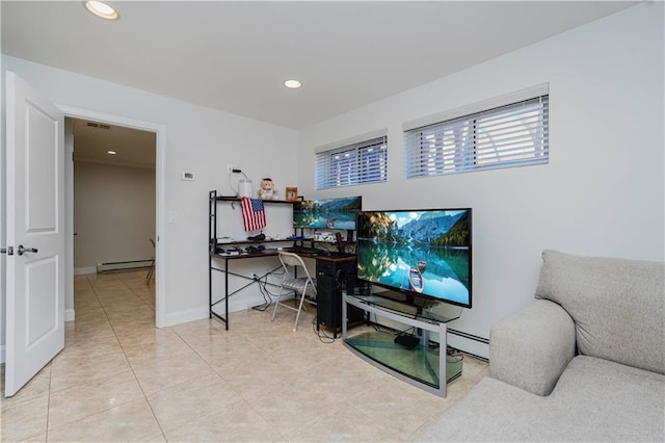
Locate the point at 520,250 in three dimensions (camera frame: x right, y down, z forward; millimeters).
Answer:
(1373, 209, 2191)

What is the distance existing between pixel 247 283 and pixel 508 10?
363cm

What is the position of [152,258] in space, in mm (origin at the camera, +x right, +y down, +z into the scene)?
(-4013, 821, 6664)

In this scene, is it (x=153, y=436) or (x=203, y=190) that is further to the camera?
(x=203, y=190)

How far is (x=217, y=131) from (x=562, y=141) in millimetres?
3349

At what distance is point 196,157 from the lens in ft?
11.2

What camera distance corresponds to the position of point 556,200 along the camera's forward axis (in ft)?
6.64

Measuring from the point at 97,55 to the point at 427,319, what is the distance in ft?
10.5

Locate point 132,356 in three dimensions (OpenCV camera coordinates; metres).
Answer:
(-1.65, 1.11, 2.47)

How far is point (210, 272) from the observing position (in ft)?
11.3

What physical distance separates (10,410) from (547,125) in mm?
3875

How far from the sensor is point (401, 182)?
2.98 metres

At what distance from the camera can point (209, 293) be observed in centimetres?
347

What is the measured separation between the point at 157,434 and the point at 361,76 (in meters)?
2.88

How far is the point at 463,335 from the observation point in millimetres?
2504

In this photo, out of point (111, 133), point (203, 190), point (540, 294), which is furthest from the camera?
point (111, 133)

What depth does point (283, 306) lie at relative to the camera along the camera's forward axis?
3924 mm

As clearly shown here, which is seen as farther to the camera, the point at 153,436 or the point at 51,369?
the point at 51,369

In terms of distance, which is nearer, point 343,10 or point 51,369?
point 343,10

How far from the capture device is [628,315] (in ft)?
4.79

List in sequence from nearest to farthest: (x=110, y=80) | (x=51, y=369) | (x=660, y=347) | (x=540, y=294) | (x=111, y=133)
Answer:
(x=660, y=347) → (x=540, y=294) → (x=51, y=369) → (x=110, y=80) → (x=111, y=133)

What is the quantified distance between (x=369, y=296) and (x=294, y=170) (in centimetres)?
238

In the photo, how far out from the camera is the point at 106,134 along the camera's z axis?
4375 mm
